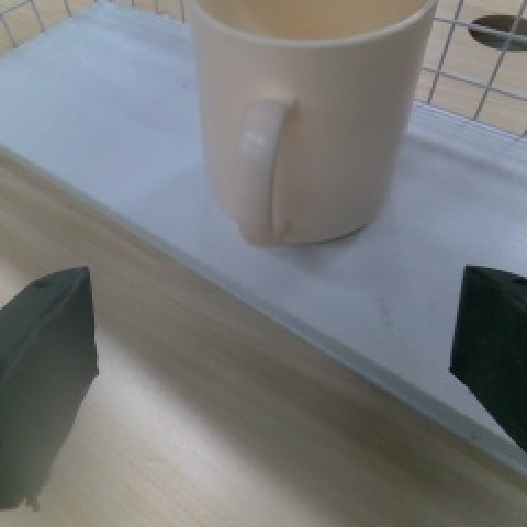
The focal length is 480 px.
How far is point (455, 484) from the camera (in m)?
0.16
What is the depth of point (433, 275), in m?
0.19
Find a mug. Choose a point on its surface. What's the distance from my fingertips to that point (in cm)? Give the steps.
Where the fingertips would meet: at (269, 290), depth ≈ 11.2 cm
Mug: at (310, 115), depth ≈ 14.9 cm
Ahead = object depth - fingertip depth = 14.9 - 11.2 = 3.7 cm
Right of the fingertips ≈ 1.6 cm
Down from the fingertips ≈ -5.3 cm
Total distance = √(ahead² + right² + down²) = √(3.7² + 1.6² + (-5.3)²) = 6.7 cm
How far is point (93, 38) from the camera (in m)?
0.33
